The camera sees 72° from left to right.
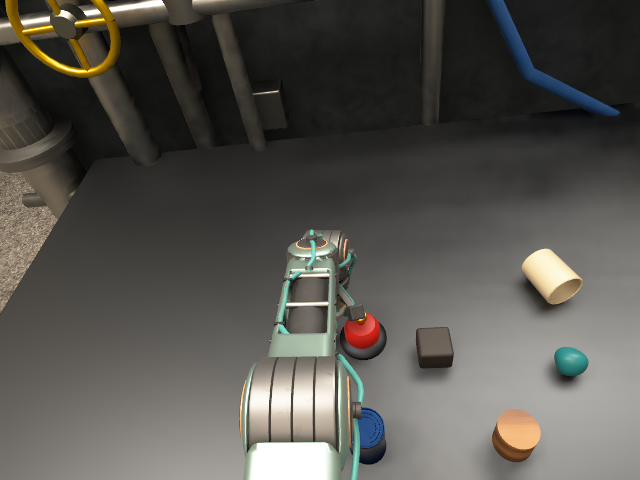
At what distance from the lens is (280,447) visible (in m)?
0.354

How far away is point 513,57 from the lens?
3.802ft

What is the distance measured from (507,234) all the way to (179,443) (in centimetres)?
80.0

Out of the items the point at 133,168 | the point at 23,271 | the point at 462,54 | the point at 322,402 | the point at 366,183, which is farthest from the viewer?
the point at 23,271

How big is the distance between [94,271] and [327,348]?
0.885 metres

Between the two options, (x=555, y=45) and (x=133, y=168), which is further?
(x=133, y=168)

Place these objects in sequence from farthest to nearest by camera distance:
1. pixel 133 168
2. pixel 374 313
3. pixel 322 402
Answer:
pixel 133 168 → pixel 374 313 → pixel 322 402

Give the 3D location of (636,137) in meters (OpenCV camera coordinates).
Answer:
(0.832, -0.269, 1.164)

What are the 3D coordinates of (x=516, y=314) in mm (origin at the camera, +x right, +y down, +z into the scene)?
(383, 145, 863)

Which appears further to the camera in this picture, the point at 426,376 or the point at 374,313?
the point at 374,313

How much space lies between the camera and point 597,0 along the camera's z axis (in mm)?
1165

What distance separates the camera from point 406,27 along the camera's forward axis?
1.228m

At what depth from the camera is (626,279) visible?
881 mm

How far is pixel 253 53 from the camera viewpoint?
1.294m

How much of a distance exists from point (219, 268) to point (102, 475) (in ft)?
1.534

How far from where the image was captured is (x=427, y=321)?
0.880 meters

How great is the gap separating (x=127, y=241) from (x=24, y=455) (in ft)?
1.745

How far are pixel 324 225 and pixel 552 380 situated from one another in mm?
588

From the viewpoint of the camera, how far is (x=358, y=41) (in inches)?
49.61

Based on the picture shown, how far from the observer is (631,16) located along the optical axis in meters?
1.191

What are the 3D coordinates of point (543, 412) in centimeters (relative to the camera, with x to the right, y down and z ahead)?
(37.0, 28.6, 73.3)

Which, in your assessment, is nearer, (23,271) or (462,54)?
(462,54)

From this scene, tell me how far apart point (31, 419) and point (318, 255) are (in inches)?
27.39
